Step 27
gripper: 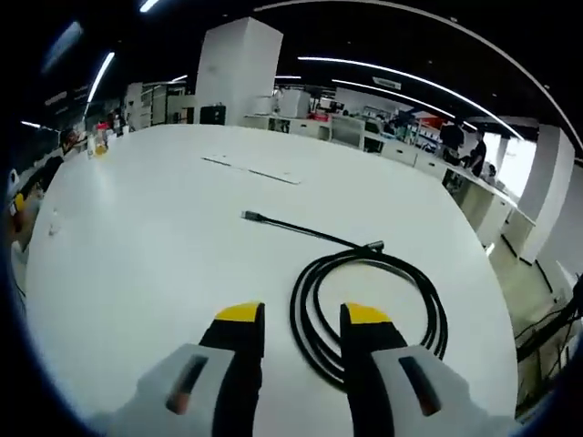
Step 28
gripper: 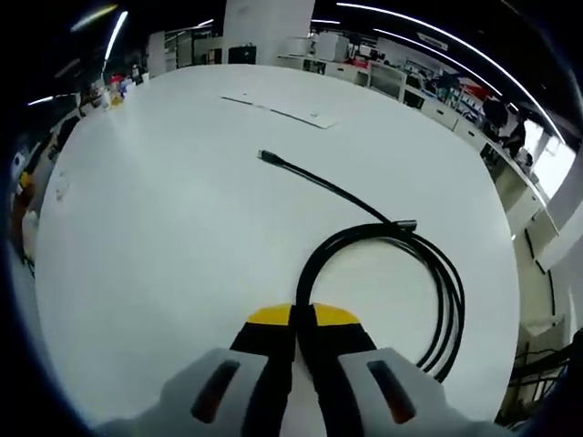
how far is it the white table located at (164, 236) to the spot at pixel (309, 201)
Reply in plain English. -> Around 14.6 cm, point to point.
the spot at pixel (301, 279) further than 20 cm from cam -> no
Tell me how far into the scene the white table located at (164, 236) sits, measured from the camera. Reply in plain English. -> Roughly 14.5 cm.
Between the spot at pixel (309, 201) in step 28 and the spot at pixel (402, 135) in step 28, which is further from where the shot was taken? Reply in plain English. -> The spot at pixel (402, 135) in step 28, I'd say.
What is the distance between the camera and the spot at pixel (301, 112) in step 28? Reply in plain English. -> Looks like 33.9 cm.
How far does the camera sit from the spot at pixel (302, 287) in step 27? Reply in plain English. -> Depth: 17.4 cm.
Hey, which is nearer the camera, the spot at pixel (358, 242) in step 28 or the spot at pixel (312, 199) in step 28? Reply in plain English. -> I'd say the spot at pixel (358, 242) in step 28.
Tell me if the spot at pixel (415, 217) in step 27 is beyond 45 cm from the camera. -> no
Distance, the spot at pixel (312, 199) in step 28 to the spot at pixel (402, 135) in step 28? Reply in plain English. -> Looks like 31.9 cm.
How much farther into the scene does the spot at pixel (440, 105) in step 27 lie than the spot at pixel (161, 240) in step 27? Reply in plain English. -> The spot at pixel (440, 105) in step 27 is farther by 343.8 cm.
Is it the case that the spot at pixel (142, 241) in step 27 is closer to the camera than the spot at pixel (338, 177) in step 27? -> yes
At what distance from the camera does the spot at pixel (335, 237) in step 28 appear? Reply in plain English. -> Maybe 16.1 cm.
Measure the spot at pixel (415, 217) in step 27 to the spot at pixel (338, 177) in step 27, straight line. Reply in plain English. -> Best guess: 21.0 cm.
